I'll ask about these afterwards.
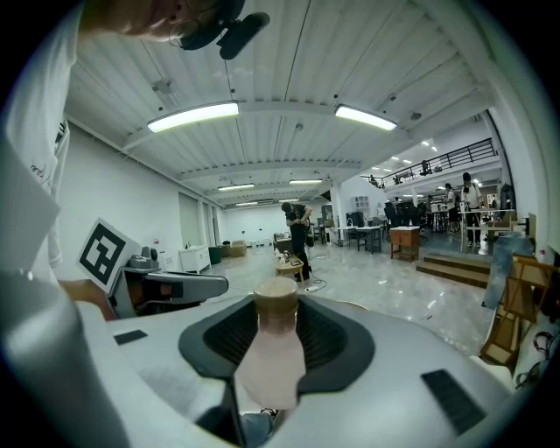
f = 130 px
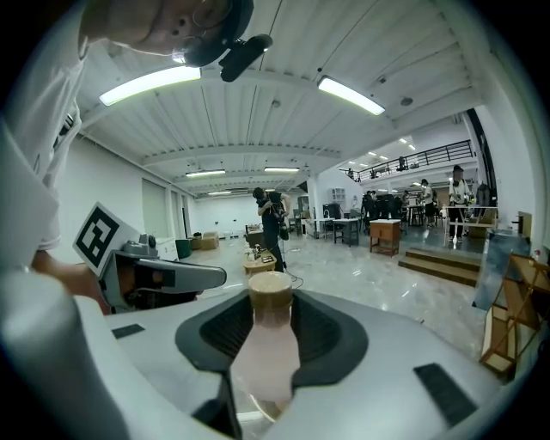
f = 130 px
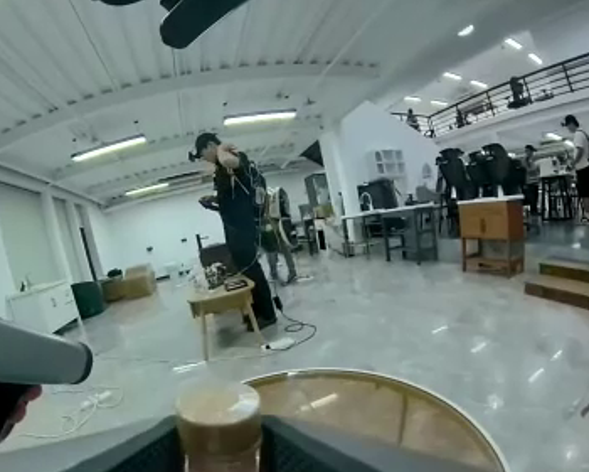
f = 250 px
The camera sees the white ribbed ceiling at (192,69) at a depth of 9 ft.
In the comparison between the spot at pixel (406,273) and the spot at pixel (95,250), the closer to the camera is the spot at pixel (406,273).
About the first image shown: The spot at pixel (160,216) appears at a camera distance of 8 ft.
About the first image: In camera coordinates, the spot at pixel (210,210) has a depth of 17 ft.
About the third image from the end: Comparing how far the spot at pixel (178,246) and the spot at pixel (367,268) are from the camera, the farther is the spot at pixel (178,246).
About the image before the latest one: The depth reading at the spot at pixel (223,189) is 16 ft.
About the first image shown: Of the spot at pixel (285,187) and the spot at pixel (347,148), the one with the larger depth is the spot at pixel (285,187).
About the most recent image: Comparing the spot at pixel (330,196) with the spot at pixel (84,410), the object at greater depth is the spot at pixel (330,196).
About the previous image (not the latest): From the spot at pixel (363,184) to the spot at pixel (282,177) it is 11 ft.
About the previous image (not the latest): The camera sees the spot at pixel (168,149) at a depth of 7 ft.
